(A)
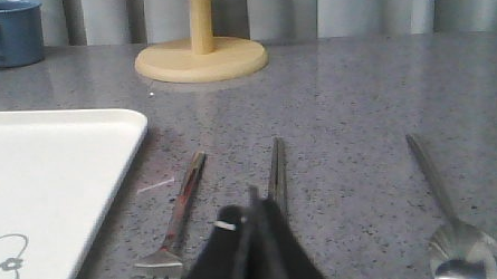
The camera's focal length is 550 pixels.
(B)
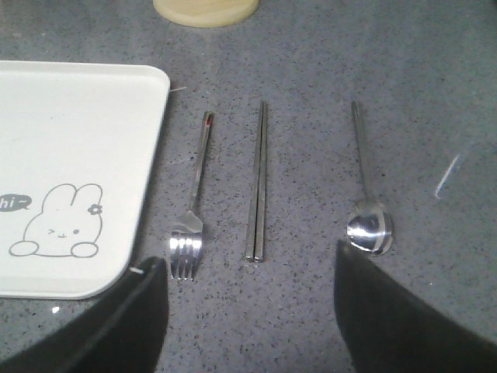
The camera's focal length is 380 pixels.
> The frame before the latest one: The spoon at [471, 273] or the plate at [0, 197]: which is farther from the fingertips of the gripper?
plate
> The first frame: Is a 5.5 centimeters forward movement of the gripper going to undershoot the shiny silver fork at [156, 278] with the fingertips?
yes
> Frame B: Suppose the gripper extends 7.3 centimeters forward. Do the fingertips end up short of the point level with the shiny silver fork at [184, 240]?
yes
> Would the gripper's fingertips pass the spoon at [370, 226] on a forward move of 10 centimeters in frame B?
no
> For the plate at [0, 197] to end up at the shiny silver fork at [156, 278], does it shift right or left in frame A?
right
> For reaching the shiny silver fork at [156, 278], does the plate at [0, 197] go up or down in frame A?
down
